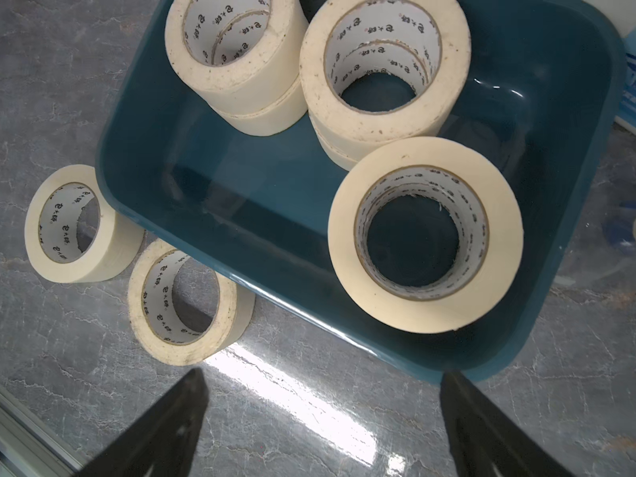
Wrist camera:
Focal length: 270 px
If a finger tracing straight across the picture must touch the tape before the carried roll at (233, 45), does it start from the left or right?
Right
From the camera's view, does putting your hand on the right side of the carried roll and pushing move the carried roll toward the tape?
No
